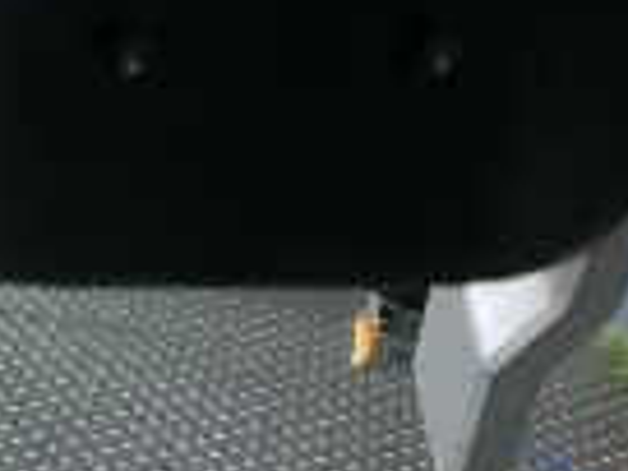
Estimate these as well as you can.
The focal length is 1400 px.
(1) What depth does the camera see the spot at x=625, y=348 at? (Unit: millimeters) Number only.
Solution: 1009
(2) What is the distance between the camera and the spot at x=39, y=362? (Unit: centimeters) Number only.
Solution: 84.1
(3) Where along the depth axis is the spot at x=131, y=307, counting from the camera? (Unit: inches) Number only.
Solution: 36.5
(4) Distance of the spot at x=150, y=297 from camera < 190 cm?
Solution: Yep.
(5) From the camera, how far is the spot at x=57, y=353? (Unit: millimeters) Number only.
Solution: 856
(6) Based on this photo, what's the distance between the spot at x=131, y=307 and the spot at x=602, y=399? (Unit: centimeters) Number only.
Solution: 31.3
